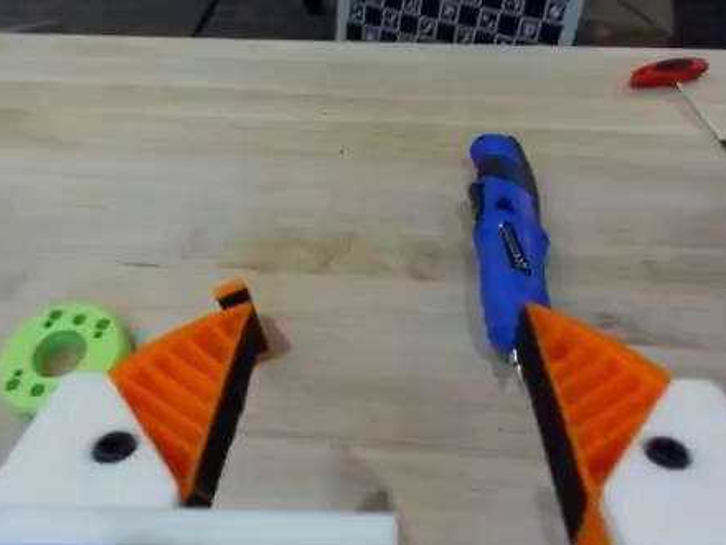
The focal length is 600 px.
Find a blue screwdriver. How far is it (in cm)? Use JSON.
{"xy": [510, 240], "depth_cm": 43.6}
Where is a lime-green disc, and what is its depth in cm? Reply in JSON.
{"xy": [78, 327], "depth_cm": 43.8}
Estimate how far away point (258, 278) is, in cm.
48.1
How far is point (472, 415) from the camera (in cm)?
41.1
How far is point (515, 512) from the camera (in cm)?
37.4
